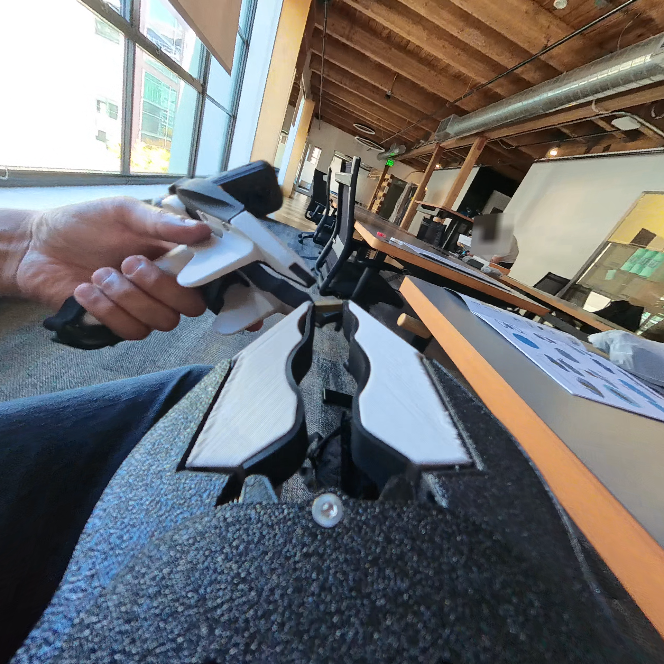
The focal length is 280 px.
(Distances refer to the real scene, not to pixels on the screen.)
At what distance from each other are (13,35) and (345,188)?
1541 mm

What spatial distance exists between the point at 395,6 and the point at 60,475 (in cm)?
613.7

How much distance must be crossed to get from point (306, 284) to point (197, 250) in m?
0.08

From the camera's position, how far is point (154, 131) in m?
2.30

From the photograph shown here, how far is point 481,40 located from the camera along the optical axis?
3600mm

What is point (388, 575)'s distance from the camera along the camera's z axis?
43 millimetres

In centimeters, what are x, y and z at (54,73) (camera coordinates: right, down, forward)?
(-139.3, -129.7, 140.0)

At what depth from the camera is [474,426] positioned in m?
0.07

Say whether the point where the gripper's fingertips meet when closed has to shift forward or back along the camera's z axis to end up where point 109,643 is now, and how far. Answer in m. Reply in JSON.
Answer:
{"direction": "back", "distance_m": 0.114}

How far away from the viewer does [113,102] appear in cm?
179.7

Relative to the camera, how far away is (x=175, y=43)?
2.18 metres

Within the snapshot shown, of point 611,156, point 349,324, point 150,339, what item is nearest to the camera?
point 349,324

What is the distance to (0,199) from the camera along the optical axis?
1.16 m

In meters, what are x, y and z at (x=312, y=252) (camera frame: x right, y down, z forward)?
(-0.264, -1.072, 3.763)

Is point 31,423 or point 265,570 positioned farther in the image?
point 31,423

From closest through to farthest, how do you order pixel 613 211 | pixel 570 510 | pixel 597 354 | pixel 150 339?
1. pixel 570 510
2. pixel 597 354
3. pixel 150 339
4. pixel 613 211

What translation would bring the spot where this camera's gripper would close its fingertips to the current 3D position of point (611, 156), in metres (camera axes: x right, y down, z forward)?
(4.562, -2.853, 4.392)

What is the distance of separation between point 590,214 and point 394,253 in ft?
18.66

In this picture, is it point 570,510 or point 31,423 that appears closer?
point 570,510

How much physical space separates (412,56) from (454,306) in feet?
21.04

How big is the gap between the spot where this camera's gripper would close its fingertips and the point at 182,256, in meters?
0.12

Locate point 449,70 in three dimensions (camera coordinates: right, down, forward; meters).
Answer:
(1.939, -4.302, 4.587)

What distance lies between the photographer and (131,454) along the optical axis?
65 mm

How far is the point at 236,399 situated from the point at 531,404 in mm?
252

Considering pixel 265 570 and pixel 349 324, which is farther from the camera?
pixel 349 324

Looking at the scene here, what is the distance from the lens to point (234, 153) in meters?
4.04

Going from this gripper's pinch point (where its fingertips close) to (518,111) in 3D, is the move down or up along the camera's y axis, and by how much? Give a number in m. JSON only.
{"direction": "up", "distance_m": 3.137}
